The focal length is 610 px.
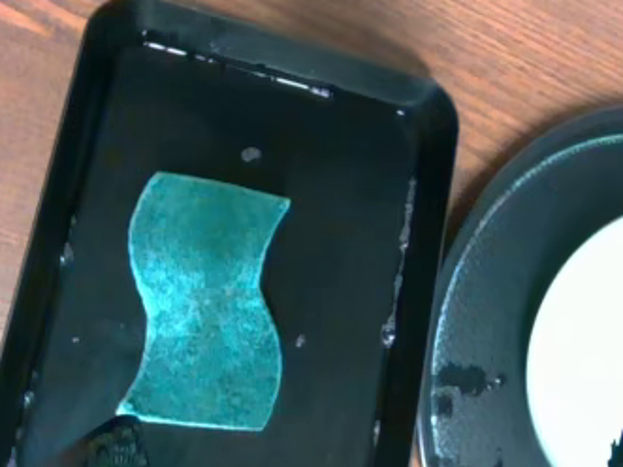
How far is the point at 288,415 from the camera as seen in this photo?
31.8cm

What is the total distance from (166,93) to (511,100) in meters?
0.205

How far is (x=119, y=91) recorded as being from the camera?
32.2cm

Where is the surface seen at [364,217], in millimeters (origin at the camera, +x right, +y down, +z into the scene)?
(30, -9, 340)

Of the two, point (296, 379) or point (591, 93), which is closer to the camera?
point (296, 379)

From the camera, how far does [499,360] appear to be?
0.345m

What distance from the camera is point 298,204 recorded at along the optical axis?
333 millimetres

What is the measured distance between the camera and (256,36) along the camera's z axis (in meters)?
0.321

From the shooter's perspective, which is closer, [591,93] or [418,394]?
[418,394]

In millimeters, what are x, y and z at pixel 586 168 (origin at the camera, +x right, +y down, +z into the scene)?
(175, -41, 372)

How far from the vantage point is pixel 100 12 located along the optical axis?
0.979ft

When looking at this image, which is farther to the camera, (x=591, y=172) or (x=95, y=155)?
(x=591, y=172)

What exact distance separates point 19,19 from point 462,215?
25.5 centimetres

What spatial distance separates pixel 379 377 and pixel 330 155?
0.409ft

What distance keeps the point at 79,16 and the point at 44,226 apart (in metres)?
0.116

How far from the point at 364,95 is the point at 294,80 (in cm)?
4.0

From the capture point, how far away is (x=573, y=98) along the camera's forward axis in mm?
384

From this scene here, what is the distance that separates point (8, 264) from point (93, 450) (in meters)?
0.251

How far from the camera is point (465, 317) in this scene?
13.54 inches

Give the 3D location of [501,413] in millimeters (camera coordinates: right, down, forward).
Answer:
(109, 103, 341)

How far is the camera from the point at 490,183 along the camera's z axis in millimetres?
351
